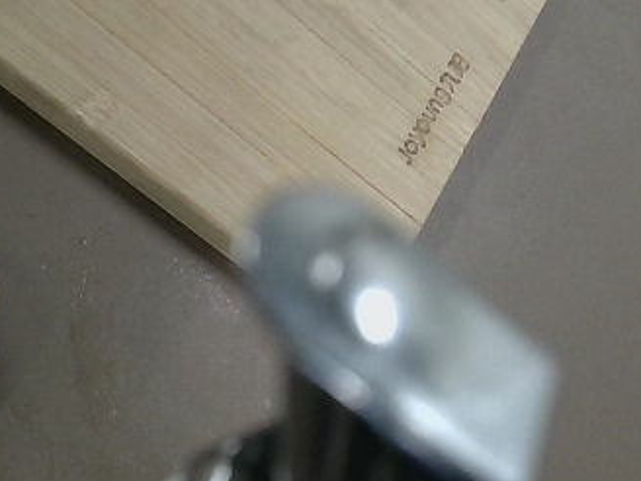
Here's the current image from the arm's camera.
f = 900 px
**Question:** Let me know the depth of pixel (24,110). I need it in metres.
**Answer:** Looks like 0.358 meters.

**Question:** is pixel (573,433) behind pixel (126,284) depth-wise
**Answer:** Yes

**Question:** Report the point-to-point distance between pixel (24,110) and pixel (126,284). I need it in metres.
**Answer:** 0.080 meters or so.

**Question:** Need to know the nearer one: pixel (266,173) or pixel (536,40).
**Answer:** It looks like pixel (266,173) is nearer.

